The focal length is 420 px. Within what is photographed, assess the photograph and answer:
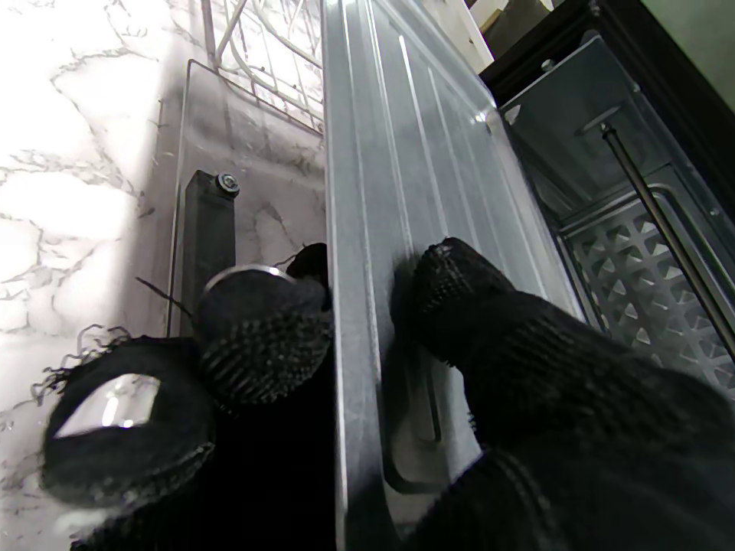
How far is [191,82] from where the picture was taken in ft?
0.810

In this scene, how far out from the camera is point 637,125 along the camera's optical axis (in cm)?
28.4

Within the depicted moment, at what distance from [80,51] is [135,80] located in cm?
2.6

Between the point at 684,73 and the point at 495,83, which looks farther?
the point at 495,83

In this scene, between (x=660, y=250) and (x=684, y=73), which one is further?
(x=660, y=250)

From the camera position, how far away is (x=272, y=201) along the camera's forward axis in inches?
9.85

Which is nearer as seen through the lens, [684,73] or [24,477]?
[24,477]

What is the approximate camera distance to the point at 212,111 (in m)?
0.247

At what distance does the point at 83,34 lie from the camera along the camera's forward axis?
8.11 inches

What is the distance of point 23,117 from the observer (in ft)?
0.545

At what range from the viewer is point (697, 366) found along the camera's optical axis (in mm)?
292

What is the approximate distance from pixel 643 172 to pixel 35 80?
37.5cm

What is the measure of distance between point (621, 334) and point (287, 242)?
0.267m

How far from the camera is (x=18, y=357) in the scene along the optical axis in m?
0.131

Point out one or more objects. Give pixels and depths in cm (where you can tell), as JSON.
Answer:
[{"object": "heating rod", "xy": [712, 304]}, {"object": "perforated floor plate", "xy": [633, 284], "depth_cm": 33.1}, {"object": "lowered glass door", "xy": [242, 152]}]

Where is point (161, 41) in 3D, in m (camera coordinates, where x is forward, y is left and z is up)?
(0.244, 0.122, 0.138)

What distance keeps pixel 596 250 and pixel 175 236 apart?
1.068 ft

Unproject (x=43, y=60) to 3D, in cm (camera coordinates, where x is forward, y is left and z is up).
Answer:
(18.5, 14.7, 9.8)
